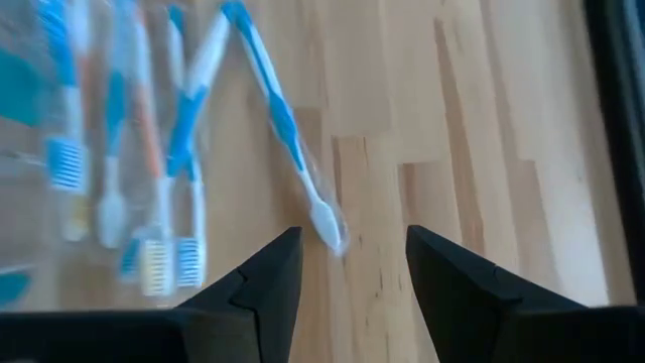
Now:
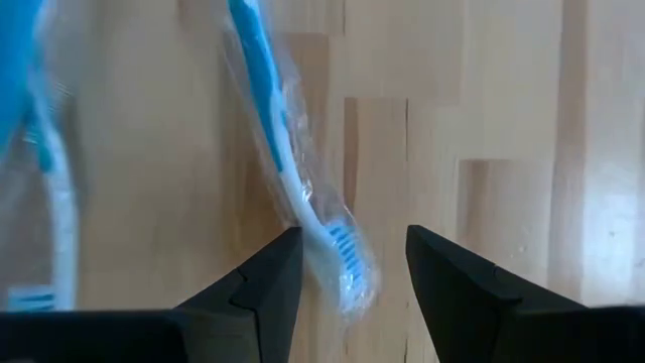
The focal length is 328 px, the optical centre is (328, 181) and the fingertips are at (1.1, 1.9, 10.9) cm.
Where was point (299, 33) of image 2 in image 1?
[304, 107]
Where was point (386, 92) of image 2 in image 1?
[354, 131]
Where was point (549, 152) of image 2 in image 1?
[447, 151]
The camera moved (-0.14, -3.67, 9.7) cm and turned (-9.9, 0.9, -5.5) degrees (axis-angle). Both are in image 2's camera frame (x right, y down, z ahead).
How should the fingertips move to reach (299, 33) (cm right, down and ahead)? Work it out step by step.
In image 1: (304, 107)
Lens distortion: small
With the camera's turn undone = (304, 107) rotated by (9.9, -0.9, 5.5) degrees = (308, 42)
Parallax in x = 308 - 299 = 9 px, too small to triangulate
Estimated depth: about 10.0 cm
Right of the camera = (x - centre x) * depth / focal length = (299 - 328) * 10.0 / 328 = -0.9 cm
Down from the camera = (y - centre y) * depth / focal length = (33 - 181) * 10.0 / 328 = -4.5 cm
From the fingertips = (right, down, depth) - fingertips = (-0.9, -4.5, 10.0) - (1.1, 1.9, 10.9) = (-2.0, -6.4, -0.9) cm
Would the fingertips close on that exact spot? no
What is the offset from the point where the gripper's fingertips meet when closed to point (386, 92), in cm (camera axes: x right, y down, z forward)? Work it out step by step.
In image 1: (354, 131)
Lens distortion: small
With the camera's turn undone = (354, 131) rotated by (9.9, -0.9, 5.5) degrees = (357, 74)
Parallax in x = 357 - 386 = -29 px
Pixels from centre = 357 - 328 = 29 px
Depth = (focal length * move right - pixels from centre * move ahead) / parallax = (328 * (-0.14) - 29 * 9.7) / (-29) = (-45.92 - 281.3) / (-29) = -327.22 / (-29) = 11.3 cm
Right of the camera = (x - centre x) * depth / focal length = (386 - 328) * 11.3 / 328 = 2.0 cm
Down from the camera = (y - centre y) * depth / focal length = (92 - 181) * 11.3 / 328 = -3.1 cm
From the fingertips = (right, down, depth) - fingertips = (2.0, -3.1, 11.3) - (1.1, 1.9, 10.9) = (0.9, -5.0, 0.4) cm
Would the fingertips close on that exact spot? no
